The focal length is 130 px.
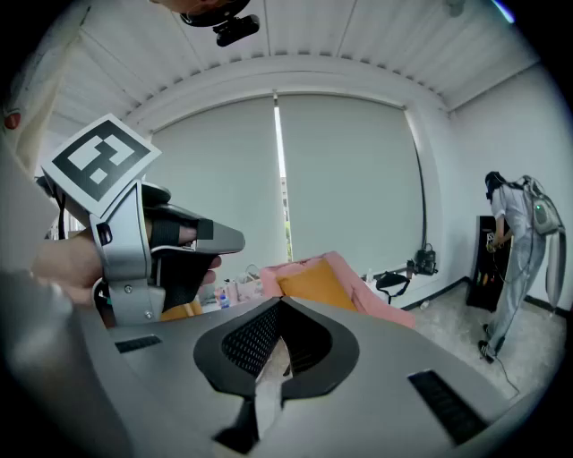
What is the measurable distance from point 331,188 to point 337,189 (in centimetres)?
5.7

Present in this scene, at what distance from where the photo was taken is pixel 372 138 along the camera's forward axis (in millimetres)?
1226

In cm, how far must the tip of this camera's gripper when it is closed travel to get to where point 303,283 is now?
64.9

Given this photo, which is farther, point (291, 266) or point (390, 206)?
point (390, 206)

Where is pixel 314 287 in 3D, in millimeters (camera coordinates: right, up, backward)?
(156, -325, -696)

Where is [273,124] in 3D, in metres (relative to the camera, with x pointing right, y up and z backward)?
(-0.130, 1.070, -1.190)

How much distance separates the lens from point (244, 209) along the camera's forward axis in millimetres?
1253

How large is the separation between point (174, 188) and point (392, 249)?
8.335 ft

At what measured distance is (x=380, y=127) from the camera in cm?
122.3

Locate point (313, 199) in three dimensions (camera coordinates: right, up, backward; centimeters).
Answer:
(25.8, 26.6, -123.1)

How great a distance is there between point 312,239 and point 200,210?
44.60 inches

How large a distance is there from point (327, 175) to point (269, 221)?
2.329 ft

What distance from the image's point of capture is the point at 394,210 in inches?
51.53

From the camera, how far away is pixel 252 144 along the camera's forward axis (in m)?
1.195

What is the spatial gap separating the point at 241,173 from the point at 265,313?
134.8cm

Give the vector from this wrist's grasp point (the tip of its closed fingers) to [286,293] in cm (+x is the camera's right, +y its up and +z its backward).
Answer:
(0.6, -29.6, -57.0)

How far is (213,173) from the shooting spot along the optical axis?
1.190m

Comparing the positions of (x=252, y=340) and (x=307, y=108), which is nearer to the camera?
(x=252, y=340)

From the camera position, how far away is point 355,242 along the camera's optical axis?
1.297 metres

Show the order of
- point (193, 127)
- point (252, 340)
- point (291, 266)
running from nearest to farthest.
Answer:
point (252, 340) → point (291, 266) → point (193, 127)

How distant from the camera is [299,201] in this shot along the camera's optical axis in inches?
48.18

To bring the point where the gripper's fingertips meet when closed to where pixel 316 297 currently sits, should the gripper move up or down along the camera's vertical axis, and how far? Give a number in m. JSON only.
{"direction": "down", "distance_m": 0.313}

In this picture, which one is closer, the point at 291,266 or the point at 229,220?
the point at 291,266

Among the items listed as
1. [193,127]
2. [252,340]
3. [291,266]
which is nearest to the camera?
[252,340]

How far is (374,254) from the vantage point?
1330mm

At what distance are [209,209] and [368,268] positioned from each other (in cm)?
179.2

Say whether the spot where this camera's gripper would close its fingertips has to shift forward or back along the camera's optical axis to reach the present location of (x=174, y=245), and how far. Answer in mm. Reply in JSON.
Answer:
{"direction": "back", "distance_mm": 20}
